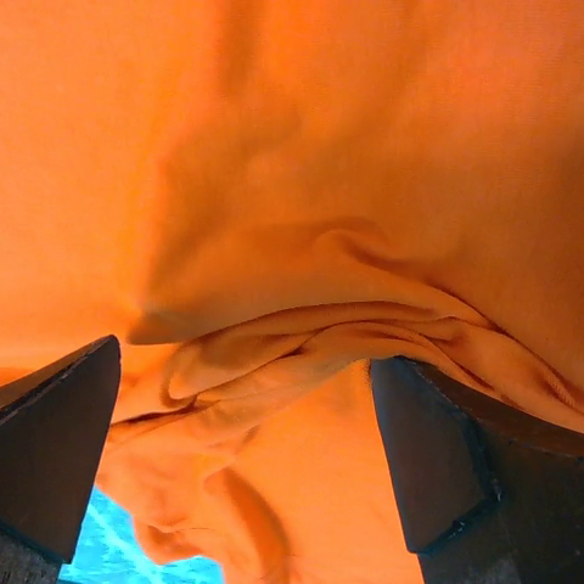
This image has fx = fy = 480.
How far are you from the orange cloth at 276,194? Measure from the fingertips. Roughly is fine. The Euclidean distance from the gripper fingertips to the orange cloth at 276,194 is 0.05m.
